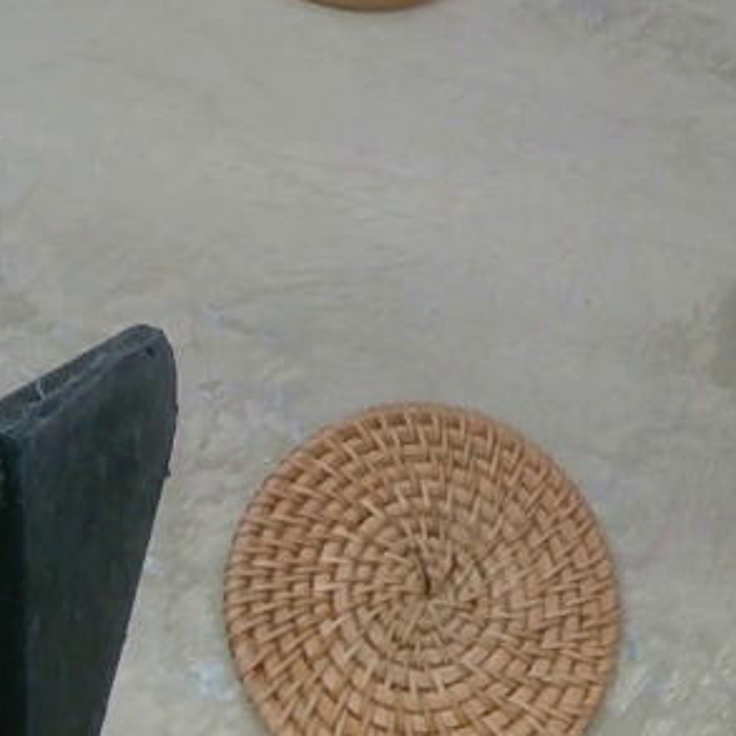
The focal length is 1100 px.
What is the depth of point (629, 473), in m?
0.303
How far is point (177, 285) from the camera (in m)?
0.299
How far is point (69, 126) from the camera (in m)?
0.316
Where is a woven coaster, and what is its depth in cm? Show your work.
Position in the image: (423, 611)
Opposite edges: (265, 729), (580, 493)
Apparent span = √((580 − 265)² + (729 − 493)²) = 394 px
Actual span ≈ 9.7 cm
Depth = focal length × actual span ÷ apparent span = 1100 × 9.7 ÷ 394 = 27.1 cm
